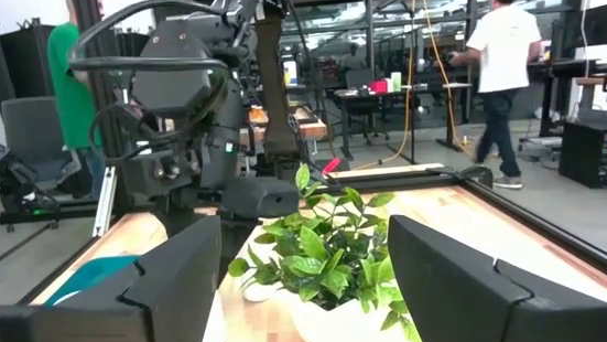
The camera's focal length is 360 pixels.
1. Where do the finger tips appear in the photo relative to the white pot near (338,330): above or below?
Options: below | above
above
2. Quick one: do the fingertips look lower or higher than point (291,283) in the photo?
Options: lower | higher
higher
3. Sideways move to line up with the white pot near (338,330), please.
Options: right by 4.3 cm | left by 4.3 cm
right by 4.3 cm
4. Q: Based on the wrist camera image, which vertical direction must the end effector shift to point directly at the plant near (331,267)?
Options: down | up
down
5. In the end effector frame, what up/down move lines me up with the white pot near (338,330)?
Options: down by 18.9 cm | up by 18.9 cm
down by 18.9 cm
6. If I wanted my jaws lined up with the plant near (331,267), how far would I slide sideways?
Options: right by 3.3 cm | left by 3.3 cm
right by 3.3 cm
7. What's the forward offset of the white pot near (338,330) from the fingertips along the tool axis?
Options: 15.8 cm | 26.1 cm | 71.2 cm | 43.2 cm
15.8 cm
